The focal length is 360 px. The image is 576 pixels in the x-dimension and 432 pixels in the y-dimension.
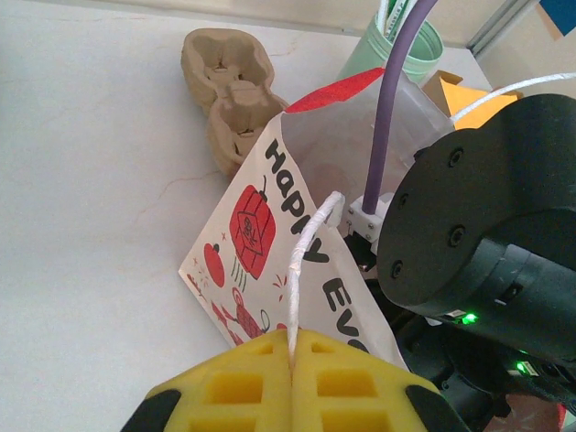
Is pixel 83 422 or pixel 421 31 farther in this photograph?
pixel 421 31

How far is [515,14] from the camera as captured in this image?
30.33 inches

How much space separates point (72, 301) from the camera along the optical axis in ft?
1.136

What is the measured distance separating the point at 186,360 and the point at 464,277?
0.333 m

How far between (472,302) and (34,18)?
60.9cm

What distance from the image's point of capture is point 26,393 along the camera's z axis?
306 mm

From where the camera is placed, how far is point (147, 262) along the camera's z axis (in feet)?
1.264

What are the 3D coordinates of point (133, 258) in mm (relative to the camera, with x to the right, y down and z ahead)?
(-165, 45, 382)

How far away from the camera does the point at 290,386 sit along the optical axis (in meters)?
0.064

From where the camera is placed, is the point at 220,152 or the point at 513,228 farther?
the point at 220,152

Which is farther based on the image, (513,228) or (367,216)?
(367,216)

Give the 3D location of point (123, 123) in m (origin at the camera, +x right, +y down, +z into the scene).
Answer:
(-0.206, -0.116, 0.448)

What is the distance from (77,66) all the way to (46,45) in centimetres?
4.7

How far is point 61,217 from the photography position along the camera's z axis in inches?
14.82

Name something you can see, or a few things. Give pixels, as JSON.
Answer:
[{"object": "pulp cup carrier", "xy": [230, 83]}, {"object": "paper bag", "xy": [255, 225]}, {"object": "purple cable", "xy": [387, 106]}]

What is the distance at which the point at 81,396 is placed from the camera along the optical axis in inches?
12.47

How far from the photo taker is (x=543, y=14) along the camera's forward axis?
0.736 meters

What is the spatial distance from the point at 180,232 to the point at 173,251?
2.4 cm
